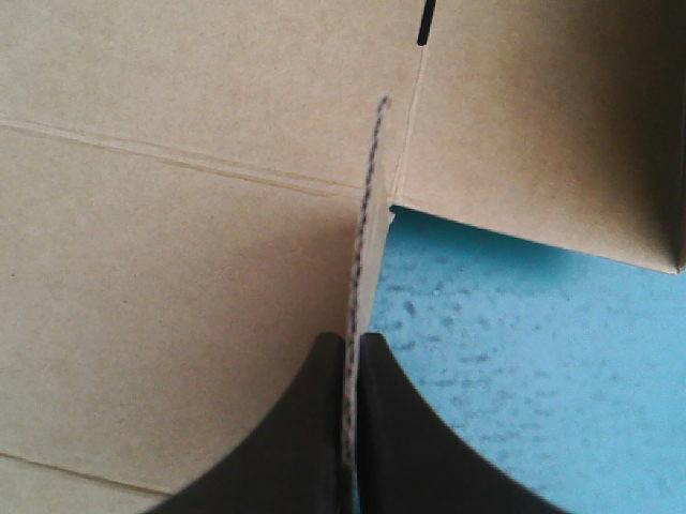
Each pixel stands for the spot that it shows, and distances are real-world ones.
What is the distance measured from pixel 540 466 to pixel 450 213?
10.4 cm

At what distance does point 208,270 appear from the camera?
20.0 centimetres

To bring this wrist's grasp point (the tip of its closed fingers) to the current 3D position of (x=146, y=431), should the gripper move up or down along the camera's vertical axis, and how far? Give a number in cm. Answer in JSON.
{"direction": "down", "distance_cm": 3.8}

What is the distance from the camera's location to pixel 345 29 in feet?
0.727

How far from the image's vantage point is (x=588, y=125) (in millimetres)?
210

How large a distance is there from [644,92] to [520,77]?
4.9cm

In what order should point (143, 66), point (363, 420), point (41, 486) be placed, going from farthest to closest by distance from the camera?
point (143, 66), point (41, 486), point (363, 420)

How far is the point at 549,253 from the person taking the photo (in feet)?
0.723

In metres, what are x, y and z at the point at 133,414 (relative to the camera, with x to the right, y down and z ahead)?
(-0.073, 0.065, 0.188)

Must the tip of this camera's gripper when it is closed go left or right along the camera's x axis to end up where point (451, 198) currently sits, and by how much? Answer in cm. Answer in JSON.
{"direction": "right", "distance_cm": 4.1}

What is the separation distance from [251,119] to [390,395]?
0.148 m

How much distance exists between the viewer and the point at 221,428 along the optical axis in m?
0.192

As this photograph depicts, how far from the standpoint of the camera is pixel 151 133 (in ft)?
0.675

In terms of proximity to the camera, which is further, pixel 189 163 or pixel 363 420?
pixel 189 163

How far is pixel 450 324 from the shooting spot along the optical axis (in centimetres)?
21.0

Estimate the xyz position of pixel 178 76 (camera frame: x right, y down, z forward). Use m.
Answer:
(-0.065, -0.062, 0.211)

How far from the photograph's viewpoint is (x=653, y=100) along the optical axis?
21.2 cm

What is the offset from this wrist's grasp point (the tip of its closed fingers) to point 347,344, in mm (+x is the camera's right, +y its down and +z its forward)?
(0, -9, -12)

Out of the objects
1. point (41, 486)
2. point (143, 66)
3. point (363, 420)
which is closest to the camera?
point (363, 420)

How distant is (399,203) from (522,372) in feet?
0.274

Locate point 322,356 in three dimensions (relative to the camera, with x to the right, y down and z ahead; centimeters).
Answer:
(-0.4, 2.4, 10.4)

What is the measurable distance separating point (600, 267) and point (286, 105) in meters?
0.146

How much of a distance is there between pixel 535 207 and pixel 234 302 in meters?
0.119

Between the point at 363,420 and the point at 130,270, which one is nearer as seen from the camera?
the point at 363,420

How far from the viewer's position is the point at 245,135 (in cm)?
21.0

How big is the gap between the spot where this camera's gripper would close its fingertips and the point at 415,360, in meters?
0.090
